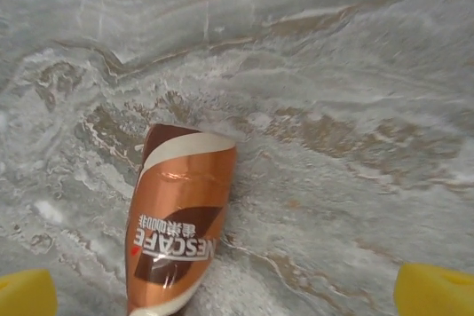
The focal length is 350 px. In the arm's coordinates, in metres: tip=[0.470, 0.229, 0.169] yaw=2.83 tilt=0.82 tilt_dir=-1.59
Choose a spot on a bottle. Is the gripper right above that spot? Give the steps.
Bottle: pixel (179, 201)
Where the gripper would land: (290, 275)
Offset right in the picture ≈ -0.050 m
Offset up in the picture ≈ 0.042 m
Picture right, in the arm's axes = (cos(yaw), sin(yaw)) = (cos(2.83), sin(2.83)) = (-0.952, 0.307)
Picture up, in the arm's axes = (-sin(yaw), cos(yaw)) = (-0.307, -0.952)
Move = offset right × picture right + offset up × picture up = -0.050 × (-0.952, 0.307) + 0.042 × (-0.307, -0.952) = (0.035, -0.055) m
Target = tip + move = (0.470, 0.229) + (0.035, -0.055) = (0.505, 0.174) m
Distance to move = √(0.035² + (-0.055)²) = 0.065 m
Lined up (within 0.02 m)? 0.065 ≥ 0.02, so no
